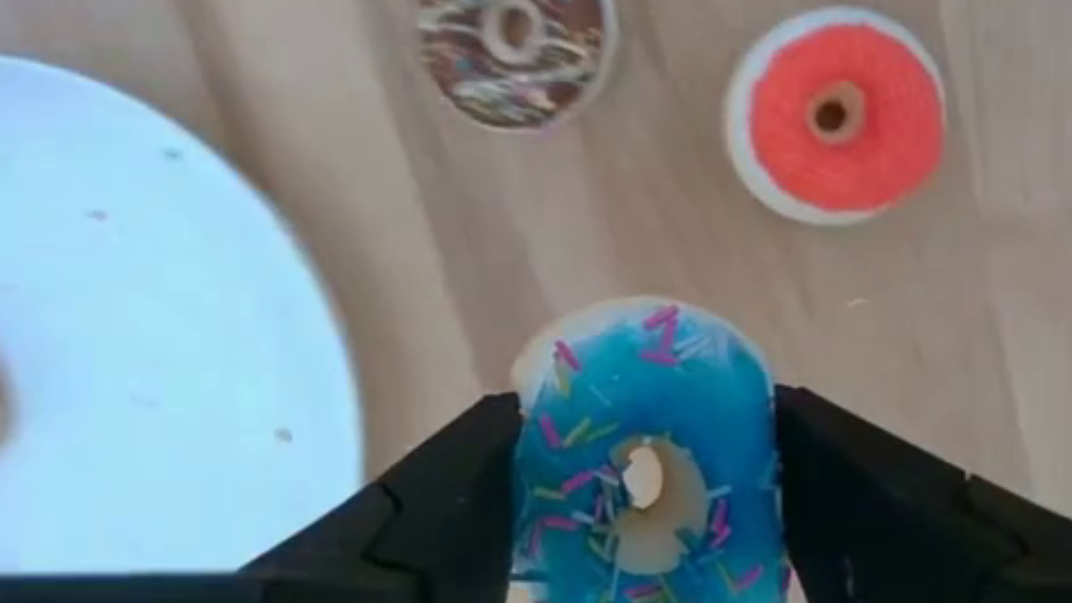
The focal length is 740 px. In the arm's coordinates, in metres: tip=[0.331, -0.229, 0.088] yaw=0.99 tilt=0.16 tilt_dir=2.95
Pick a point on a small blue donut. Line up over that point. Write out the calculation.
Small blue donut: at (642, 375)
Going straight down, the gripper lands at: (637, 408)
Offset right in the image ≈ 0.001 m
Offset up in the image ≈ 0.010 m
Image right, in the arm's axes = (cos(yaw), sin(yaw)) = (cos(0.99), sin(0.99)) = (0.549, 0.836)
Image up, in the arm's axes = (-sin(yaw), cos(yaw)) = (-0.836, 0.549)
Move = offset right × image right + offset up × image up = 0.001 × (0.549, 0.836) + 0.010 × (-0.836, 0.549) = (-0.008, 0.006) m
Target = tip + move = (0.331, -0.229) + (-0.008, 0.006) = (0.323, -0.223) m
Distance to move = √((-0.008)² + 0.006²) = 0.010 m
Already lined up (within 0.02 m)? 0.010 < 0.02, so yes
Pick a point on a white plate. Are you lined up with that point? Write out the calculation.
White plate: at (53, 227)
Going straight down, the gripper lands at: (637, 408)
Offset right in the image ≈ -0.165 m
Offset up in the image ≈ 0.015 m
Image right, in the arm's axes = (cos(yaw), sin(yaw)) = (cos(0.99), sin(0.99)) = (0.549, 0.836)
Image up, in the arm's axes = (-sin(yaw), cos(yaw)) = (-0.836, 0.549)
Move = offset right × image right + offset up × image up = -0.165 × (0.549, 0.836) + 0.015 × (-0.836, 0.549) = (-0.103, -0.130) m
Target = tip + move = (0.331, -0.229) + (-0.103, -0.130) = (0.228, -0.359) m
Distance to move = √((-0.103)² + (-0.130)²) = 0.166 m
Lined up (within 0.02 m)? 0.166 ≥ 0.02, so no
